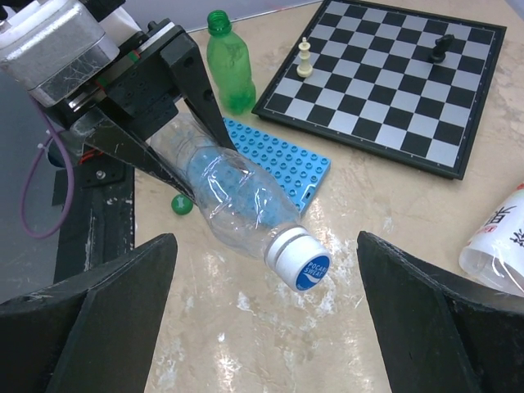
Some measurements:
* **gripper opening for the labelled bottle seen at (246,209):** 5 centimetres
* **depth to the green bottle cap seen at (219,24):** 40 centimetres
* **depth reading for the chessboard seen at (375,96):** 49 centimetres
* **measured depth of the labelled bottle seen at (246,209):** 20 centimetres
